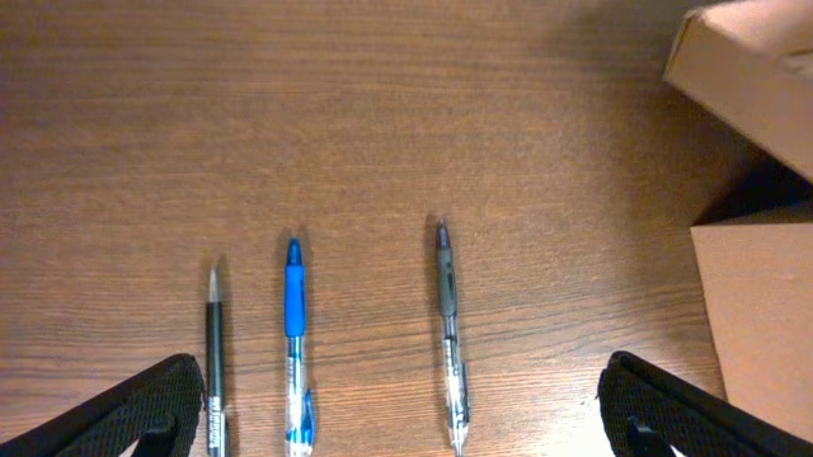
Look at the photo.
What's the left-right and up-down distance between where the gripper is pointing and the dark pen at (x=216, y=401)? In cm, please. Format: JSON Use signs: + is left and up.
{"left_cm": 11, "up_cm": -12}
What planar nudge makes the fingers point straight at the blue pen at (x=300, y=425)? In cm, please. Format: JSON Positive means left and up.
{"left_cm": 6, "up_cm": -14}
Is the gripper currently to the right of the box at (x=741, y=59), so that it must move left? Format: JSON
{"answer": false}
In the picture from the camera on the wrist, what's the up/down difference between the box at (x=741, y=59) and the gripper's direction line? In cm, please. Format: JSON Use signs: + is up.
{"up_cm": 6}
